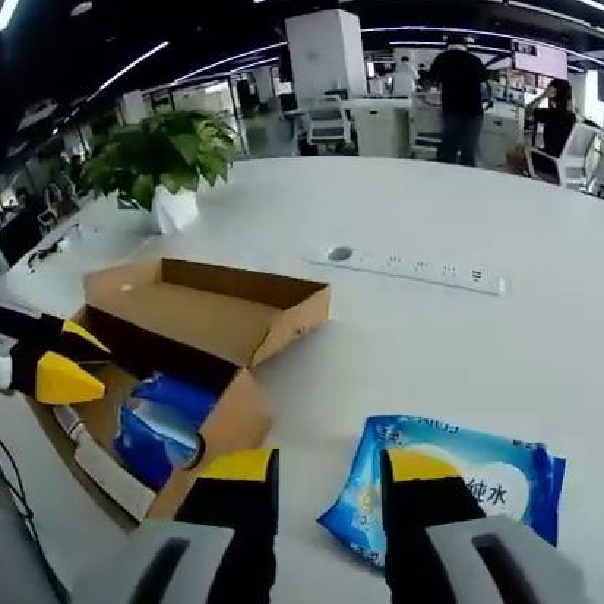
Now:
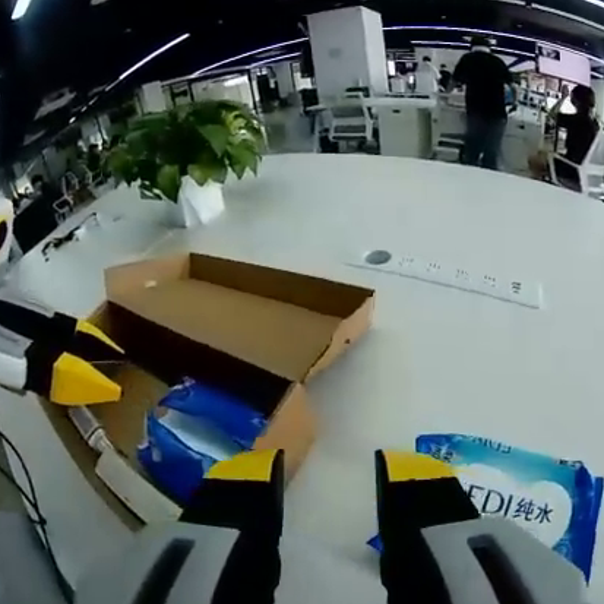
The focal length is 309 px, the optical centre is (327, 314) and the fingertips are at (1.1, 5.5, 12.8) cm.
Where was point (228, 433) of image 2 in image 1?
[188, 417]
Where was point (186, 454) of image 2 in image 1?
[151, 437]
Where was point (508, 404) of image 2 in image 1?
[463, 388]
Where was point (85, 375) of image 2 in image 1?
[69, 373]
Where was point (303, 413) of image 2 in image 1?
[255, 397]
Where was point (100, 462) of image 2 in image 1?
[79, 451]
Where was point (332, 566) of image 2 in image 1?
[302, 554]
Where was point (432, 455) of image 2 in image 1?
[378, 436]
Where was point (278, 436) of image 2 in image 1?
[226, 417]
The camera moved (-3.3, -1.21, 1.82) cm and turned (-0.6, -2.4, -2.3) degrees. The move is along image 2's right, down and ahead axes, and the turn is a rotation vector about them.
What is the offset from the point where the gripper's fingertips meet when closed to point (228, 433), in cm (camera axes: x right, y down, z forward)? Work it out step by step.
Match in image 1: (188, 417)
Lens distortion: too large to triangulate
Depth by eye: about 22.0 cm
Right of the camera: about -7.7 cm
Down from the camera: about 9.3 cm
From the fingertips = (right, down, depth) - fingertips = (-7.7, 9.3, 22.0) - (1.1, 5.5, 12.8) = (-8.8, 3.8, 9.2) cm
Between the fingers? no
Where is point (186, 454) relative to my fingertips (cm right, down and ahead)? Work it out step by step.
Match in image 1: (151, 437)
Lens distortion: large, but it has little effect on this depth
Corrected for the turn = (151, 437) rotated by (0.6, 2.4, 2.3) degrees = (164, 424)
Parallax in y = 424 - 454 = -30 px
Pixels from centre = 424 - 314 = 110 px
Depth = (focal length * move down - pixels from centre * move ahead) / parallax = (309 * (-1.21) - 110 * 1.82) / (-30) = (-373.89 - 200.2) / (-30) = -574.09 / (-30) = 19.1 cm
Right of the camera: about -10.2 cm
Down from the camera: about 10.1 cm
From the fingertips = (right, down, depth) - fingertips = (-10.2, 10.1, 19.1) - (1.1, 5.5, 12.8) = (-11.3, 4.6, 6.3) cm
Between the fingers? no
